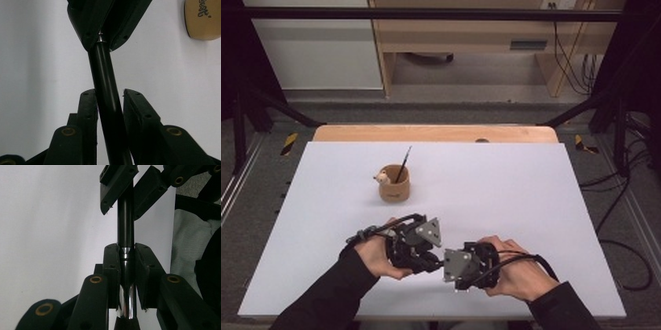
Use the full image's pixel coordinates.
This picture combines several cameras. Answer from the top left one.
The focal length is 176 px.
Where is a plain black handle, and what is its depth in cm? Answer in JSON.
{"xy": [103, 69], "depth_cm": 9.1}
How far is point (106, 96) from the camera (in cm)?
8.2
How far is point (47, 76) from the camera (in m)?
0.176
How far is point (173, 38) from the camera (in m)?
0.267
